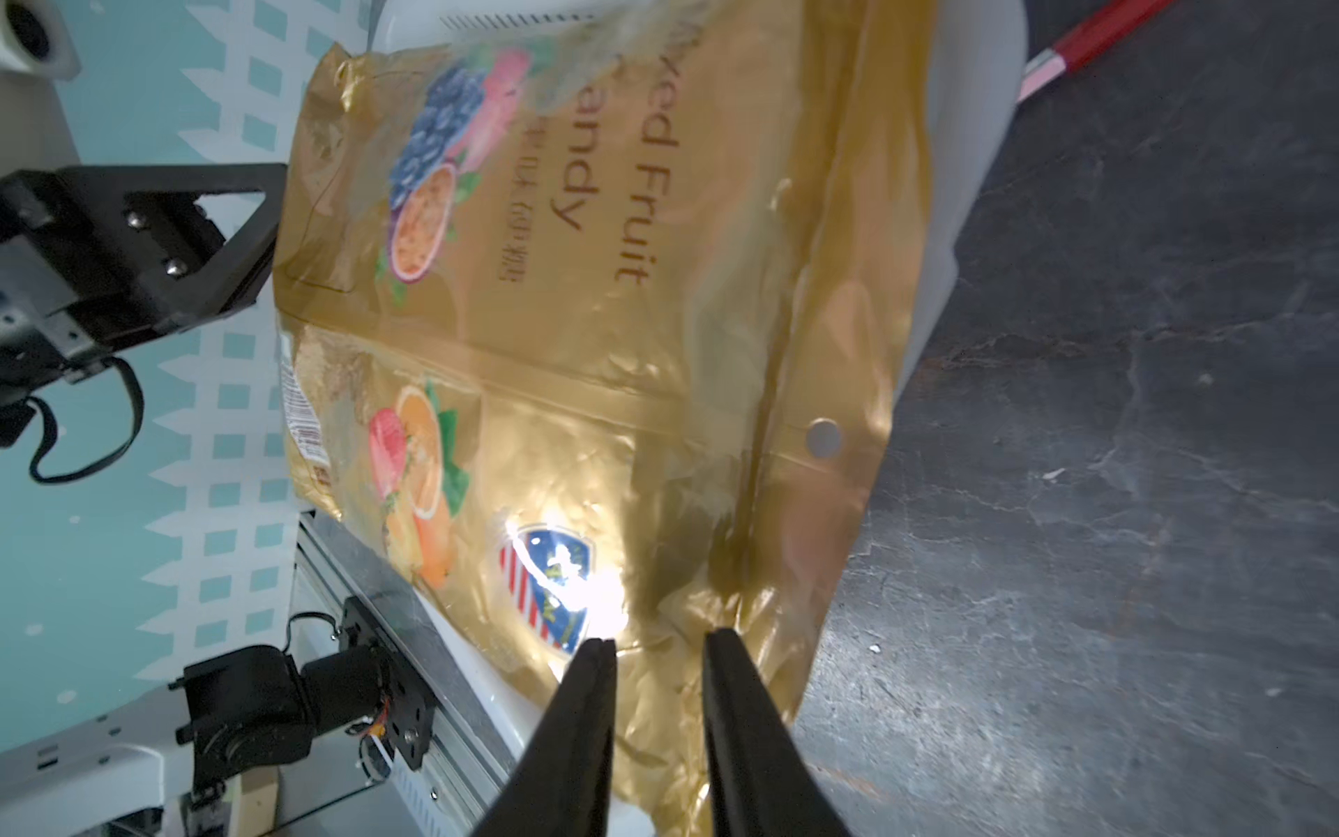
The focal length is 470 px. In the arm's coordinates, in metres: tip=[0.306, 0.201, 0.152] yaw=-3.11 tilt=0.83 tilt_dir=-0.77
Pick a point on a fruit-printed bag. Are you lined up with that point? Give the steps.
Fruit-printed bag: pixel (597, 259)
Where the gripper would land if lowered straight down: (708, 645)
Offset right in the picture ≈ -0.014 m
Offset up in the picture ≈ 0.082 m
Picture right, in the arm's axes = (cos(yaw), sin(yaw)) = (cos(-3.11), sin(-3.11)) = (-1.000, -0.032)
Picture up, in the arm's axes = (-sin(yaw), cos(yaw)) = (0.032, -1.000)
Move = offset right × picture right + offset up × picture up = -0.014 × (-1.000, -0.032) + 0.082 × (0.032, -1.000) = (0.017, -0.082) m
Target = tip + move = (0.306, 0.201) + (0.017, -0.082) = (0.323, 0.119) m
Distance to move = √(0.017² + (-0.082)²) = 0.084 m
Lined up (within 0.02 m)? 0.084 ≥ 0.02, so no
